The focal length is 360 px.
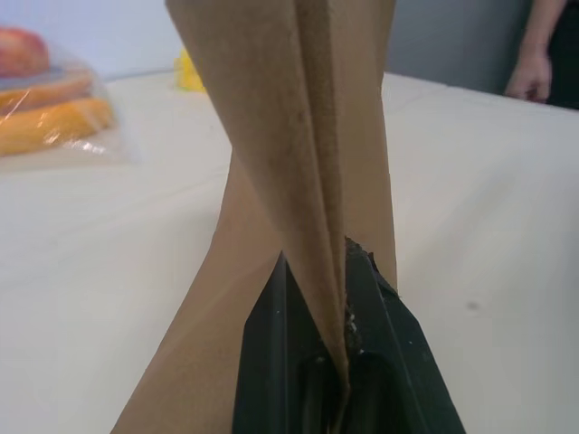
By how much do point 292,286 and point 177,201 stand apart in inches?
9.34

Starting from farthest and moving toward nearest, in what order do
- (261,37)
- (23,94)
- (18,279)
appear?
(23,94) → (18,279) → (261,37)

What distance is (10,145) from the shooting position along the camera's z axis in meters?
0.320

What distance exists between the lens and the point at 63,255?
0.226 meters

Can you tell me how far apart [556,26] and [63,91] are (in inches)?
38.75

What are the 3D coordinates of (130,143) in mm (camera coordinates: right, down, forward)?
(-165, -78, 369)

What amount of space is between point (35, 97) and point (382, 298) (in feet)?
1.295

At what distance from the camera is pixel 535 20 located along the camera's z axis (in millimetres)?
784

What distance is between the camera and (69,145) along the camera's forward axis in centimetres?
34.5

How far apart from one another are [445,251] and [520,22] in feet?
2.747

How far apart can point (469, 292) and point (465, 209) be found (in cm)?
9.6

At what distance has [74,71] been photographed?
15.94 inches

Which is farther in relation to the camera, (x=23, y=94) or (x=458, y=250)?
(x=23, y=94)

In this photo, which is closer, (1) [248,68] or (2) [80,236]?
(1) [248,68]

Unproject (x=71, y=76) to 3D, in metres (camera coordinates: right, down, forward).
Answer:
(-0.239, -0.156, 0.386)

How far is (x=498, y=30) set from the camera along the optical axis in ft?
2.673

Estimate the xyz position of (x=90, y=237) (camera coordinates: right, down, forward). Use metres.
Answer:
(-0.136, 0.013, 0.241)

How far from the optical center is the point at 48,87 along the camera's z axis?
0.347m

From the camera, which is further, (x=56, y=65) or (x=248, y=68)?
(x=56, y=65)

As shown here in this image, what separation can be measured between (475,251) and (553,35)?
2.778ft

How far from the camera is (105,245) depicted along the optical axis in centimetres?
23.5

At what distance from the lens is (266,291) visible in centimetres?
7.0

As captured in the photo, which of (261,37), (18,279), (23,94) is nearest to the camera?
(261,37)
